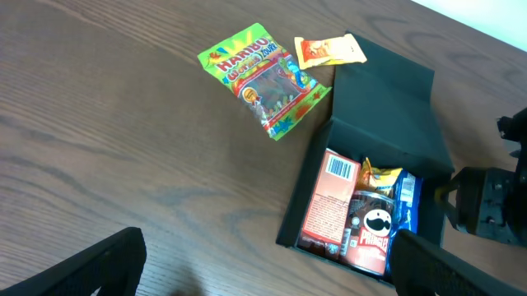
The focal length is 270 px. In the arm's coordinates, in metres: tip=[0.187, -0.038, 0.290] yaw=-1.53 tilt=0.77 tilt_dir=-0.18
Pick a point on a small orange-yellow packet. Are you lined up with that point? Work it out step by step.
Small orange-yellow packet: pixel (338, 50)
Where the gripper would land if lowered straight down: (220, 231)
Error right in the image ≈ 0.187 m
Error up in the image ≈ 0.308 m
Image right, in the arm's axes = (cos(yaw), sin(yaw)) = (cos(-1.53), sin(-1.53)) = (0.041, -0.999)
Image up, in the arm's axes = (-sin(yaw), cos(yaw)) = (0.999, 0.041)
Move = error right × image right + error up × image up = 0.187 × (0.041, -0.999) + 0.308 × (0.999, 0.041) = (0.315, -0.174) m
New position = tip + move = (0.187, -0.038) + (0.315, -0.174) = (0.502, -0.212) m
Length of the move = √(0.315² + (-0.174)²) = 0.360 m
Lined up (within 0.02 m)? 0.360 ≥ 0.02, so no
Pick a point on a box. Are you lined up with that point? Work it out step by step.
Box: pixel (381, 127)
Where the gripper would land if lowered straight down: (220, 231)
Error right in the image ≈ 0.221 m
Error up in the image ≈ 0.149 m
Image right, in the arm's axes = (cos(yaw), sin(yaw)) = (cos(-1.53), sin(-1.53)) = (0.041, -0.999)
Image up, in the arm's axes = (-sin(yaw), cos(yaw)) = (0.999, 0.041)
Move = error right × image right + error up × image up = 0.221 × (0.041, -0.999) + 0.149 × (0.999, 0.041) = (0.158, -0.215) m
New position = tip + move = (0.187, -0.038) + (0.158, -0.215) = (0.345, -0.253) m
Length of the move = √(0.158² + (-0.215)²) = 0.267 m
Lined up (within 0.02 m)? 0.267 ≥ 0.02, so no
